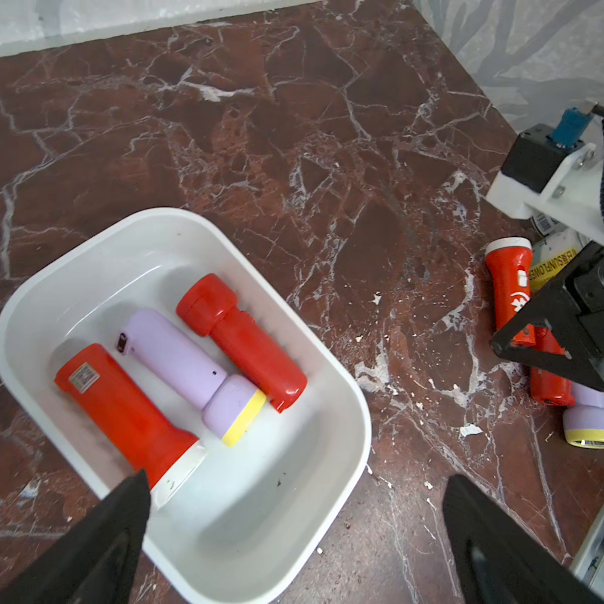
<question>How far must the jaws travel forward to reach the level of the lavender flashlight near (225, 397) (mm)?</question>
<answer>132 millimetres</answer>
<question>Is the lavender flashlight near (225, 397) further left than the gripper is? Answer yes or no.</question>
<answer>yes</answer>
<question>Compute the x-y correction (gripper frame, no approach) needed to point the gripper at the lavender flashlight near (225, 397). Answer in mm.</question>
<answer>52 millimetres left, 87 millimetres down</answer>
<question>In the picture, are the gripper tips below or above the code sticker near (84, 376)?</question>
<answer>below</answer>
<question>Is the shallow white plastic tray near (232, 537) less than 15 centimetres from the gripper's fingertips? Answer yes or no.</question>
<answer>no</answer>
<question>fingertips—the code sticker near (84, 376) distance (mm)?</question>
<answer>208 millimetres</answer>
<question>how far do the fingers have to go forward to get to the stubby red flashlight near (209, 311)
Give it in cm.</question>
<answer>17.6 centimetres</answer>
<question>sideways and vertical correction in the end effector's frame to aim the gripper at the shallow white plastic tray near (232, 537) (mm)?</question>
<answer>48 millimetres left, 181 millimetres down</answer>
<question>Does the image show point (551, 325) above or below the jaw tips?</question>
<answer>above</answer>
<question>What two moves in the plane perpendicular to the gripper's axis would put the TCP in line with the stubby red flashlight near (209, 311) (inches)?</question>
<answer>2.7 inches left, 1.7 inches down</answer>
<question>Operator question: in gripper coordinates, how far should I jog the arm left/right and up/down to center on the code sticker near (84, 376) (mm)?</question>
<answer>149 millimetres left, 65 millimetres down</answer>
